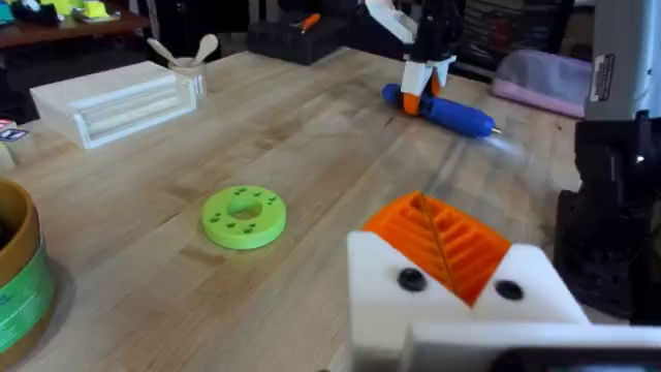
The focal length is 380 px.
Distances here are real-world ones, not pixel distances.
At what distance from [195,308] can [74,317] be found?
9.5cm

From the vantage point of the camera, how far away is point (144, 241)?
0.382 m

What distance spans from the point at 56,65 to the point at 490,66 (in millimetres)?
2856

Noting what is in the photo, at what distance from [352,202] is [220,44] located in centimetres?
209.2

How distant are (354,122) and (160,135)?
0.308 metres

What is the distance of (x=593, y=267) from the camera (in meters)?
0.386

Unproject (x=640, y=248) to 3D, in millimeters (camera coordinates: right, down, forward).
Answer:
(309, 58, 371)

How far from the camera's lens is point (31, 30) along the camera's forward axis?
1198mm

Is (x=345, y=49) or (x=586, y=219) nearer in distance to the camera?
(x=586, y=219)

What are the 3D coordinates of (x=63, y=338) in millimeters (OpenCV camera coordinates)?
(-206, 116, 293)

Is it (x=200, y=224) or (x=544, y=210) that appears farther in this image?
(x=544, y=210)

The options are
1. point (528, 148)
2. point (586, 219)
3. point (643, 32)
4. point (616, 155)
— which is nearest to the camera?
point (643, 32)

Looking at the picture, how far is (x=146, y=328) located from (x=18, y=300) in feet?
0.295

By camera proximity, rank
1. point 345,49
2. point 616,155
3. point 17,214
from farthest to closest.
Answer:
point 345,49 → point 616,155 → point 17,214

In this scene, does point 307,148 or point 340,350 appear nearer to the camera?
point 340,350

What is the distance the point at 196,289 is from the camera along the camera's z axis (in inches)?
13.43

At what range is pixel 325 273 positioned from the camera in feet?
1.212

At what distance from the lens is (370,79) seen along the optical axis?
32.68 inches

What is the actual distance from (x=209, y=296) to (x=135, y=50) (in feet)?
11.023

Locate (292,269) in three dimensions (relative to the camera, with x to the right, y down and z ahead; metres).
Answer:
(-0.034, 0.078, 0.370)

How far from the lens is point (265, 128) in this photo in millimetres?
599

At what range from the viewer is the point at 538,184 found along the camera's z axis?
0.537 m

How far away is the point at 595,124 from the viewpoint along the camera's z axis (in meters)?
0.367
